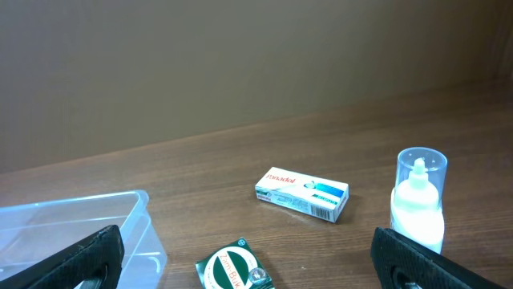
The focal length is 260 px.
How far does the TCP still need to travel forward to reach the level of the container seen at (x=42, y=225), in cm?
20.0
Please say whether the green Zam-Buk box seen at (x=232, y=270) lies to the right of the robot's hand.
No.
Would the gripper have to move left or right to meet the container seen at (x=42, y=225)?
left
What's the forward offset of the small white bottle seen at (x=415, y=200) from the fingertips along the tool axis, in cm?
7.7
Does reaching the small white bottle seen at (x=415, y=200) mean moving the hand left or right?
right
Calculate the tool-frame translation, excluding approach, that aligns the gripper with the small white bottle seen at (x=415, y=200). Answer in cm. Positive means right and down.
(11.2, 4.0)
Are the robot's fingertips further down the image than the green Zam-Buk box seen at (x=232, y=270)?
No.
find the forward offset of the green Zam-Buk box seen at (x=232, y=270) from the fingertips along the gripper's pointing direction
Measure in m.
0.113
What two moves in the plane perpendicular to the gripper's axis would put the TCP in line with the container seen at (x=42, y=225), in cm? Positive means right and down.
(-29.2, 17.8)
